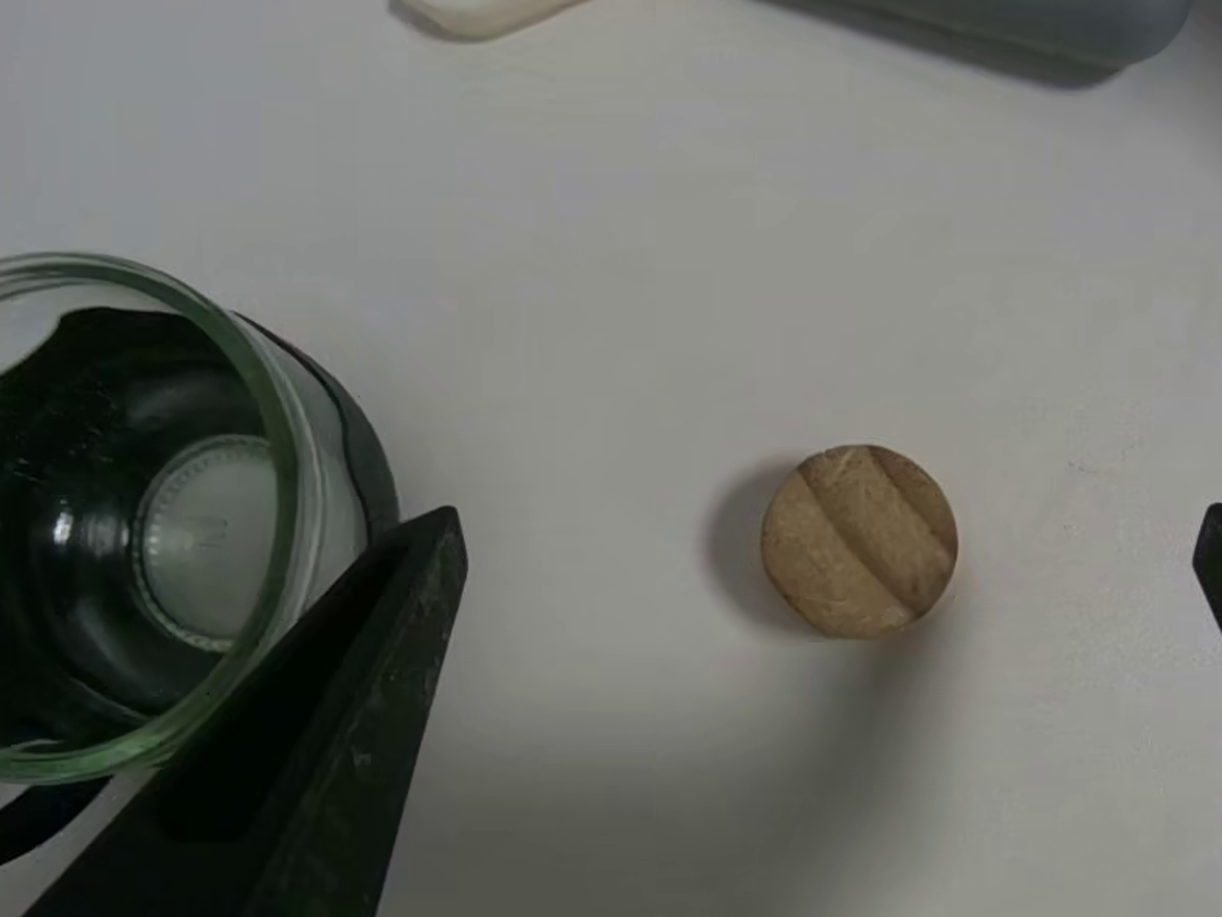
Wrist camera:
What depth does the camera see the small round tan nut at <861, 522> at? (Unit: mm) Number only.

165

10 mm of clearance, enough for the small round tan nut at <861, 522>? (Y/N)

N

